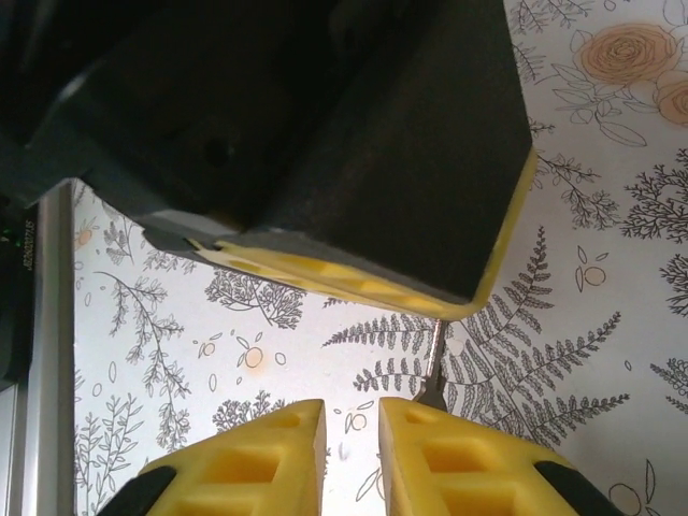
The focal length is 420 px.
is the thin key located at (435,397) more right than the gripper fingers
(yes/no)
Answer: yes
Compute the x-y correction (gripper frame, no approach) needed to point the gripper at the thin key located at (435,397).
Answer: right by 3.2 cm, down by 4.1 cm
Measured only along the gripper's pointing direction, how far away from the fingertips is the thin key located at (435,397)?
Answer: approximately 4.9 cm
